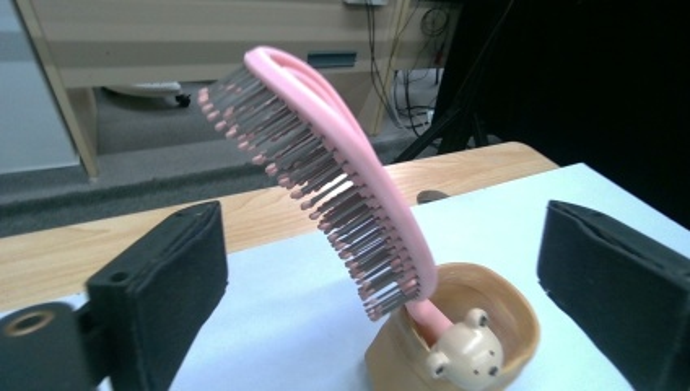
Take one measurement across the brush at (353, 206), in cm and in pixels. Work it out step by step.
True size ≈ 10.1 cm
Edge pixels: (241, 69), (427, 296)
Size in pixels = sqrt((427 - 241)^2 + (296 - 69)^2) = 293 px
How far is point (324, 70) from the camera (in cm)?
142.7
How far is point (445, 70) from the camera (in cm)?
151.1
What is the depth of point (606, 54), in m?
1.016
